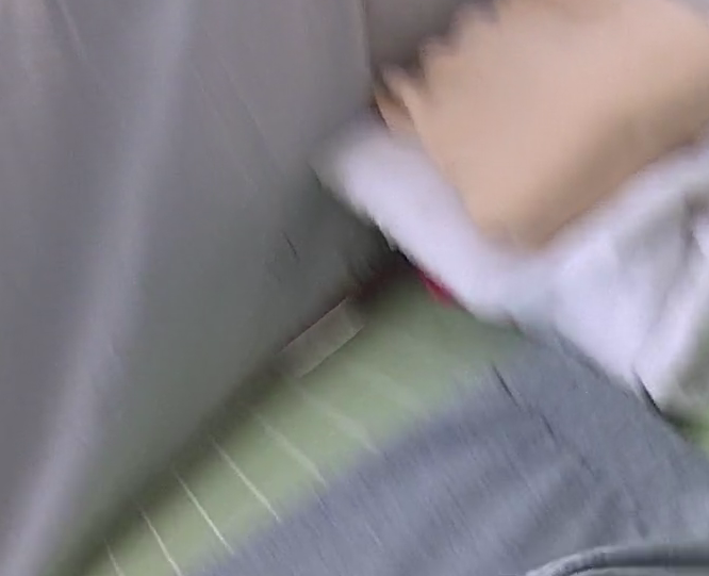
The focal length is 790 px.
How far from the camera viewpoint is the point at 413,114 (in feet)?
1.689

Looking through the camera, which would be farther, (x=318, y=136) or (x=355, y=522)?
(x=318, y=136)

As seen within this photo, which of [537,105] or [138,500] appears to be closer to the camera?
[537,105]

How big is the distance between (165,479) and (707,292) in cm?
41.2

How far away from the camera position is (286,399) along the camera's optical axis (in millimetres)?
585

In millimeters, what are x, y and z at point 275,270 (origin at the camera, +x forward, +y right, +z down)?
(571, -58, -13)

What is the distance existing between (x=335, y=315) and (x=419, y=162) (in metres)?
0.163

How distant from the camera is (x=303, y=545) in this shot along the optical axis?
40.8 centimetres

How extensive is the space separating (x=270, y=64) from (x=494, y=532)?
331 millimetres

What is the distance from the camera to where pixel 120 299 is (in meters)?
0.496

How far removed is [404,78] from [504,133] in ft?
0.487

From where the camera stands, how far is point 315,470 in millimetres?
494

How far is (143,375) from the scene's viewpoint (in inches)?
20.38

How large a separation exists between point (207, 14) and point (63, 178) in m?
0.132

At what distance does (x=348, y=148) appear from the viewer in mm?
560

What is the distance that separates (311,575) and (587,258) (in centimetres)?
21.1

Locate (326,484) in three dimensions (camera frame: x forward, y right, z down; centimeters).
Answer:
(44.1, -1.8, 11.0)

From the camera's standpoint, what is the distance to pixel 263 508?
19.18 inches

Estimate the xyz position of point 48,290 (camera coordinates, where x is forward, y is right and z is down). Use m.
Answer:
(0.474, -0.195, -0.003)

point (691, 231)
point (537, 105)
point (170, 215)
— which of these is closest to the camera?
point (691, 231)

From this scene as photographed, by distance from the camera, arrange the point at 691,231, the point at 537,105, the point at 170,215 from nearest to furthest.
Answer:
the point at 691,231, the point at 537,105, the point at 170,215

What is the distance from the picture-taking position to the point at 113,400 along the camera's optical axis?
0.509m

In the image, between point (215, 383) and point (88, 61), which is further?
point (215, 383)
